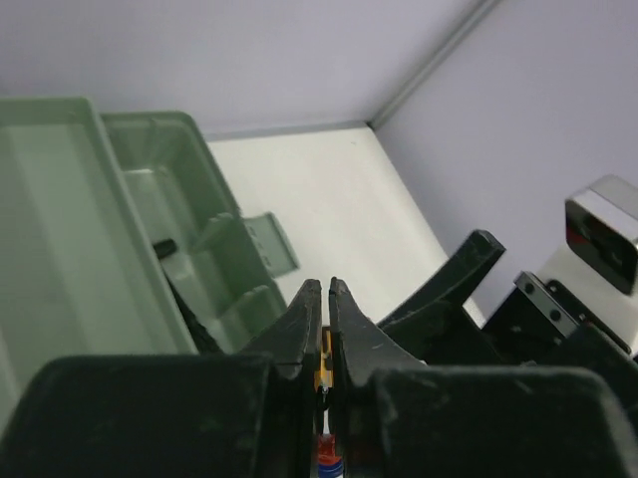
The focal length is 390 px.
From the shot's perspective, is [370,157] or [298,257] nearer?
[298,257]

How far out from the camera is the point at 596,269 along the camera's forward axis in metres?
0.20

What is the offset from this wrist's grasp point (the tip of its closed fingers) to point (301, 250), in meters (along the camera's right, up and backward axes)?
(-0.039, 0.001, -0.513)

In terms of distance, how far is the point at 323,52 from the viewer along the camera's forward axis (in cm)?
64.0

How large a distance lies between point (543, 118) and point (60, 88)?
30.35 inches

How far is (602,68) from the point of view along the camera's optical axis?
0.64 m

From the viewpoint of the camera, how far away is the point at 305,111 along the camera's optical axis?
0.78 m

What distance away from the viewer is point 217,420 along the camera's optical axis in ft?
0.10

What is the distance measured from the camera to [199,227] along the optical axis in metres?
0.56

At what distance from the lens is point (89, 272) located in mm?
355

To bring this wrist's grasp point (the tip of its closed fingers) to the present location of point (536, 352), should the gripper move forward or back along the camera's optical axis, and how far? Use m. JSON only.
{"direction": "forward", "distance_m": 0.068}

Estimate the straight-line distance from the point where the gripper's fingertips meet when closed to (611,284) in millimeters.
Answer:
148

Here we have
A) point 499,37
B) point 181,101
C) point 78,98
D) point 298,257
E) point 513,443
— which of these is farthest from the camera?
point 499,37

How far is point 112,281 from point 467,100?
0.75 meters

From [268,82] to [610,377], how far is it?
0.61m

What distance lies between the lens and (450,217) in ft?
3.01

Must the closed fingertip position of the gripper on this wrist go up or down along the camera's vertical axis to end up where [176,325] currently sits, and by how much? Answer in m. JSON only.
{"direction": "down", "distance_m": 0.058}

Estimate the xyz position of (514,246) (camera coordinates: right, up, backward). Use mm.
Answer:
(406, -15, -825)

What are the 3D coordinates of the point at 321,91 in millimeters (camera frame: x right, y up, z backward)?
(-5, 285, -746)

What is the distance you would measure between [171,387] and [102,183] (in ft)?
1.40

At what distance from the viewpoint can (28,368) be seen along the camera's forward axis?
0.30 m

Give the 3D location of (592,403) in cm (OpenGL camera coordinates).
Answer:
(2.2, -1.3, -3.1)

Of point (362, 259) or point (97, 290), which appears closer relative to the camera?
point (97, 290)

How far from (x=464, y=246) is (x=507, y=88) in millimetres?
658

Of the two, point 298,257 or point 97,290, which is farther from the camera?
point 298,257

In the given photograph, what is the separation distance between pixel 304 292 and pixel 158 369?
97 millimetres

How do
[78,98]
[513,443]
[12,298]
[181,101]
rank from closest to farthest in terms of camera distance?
[513,443] → [12,298] → [78,98] → [181,101]
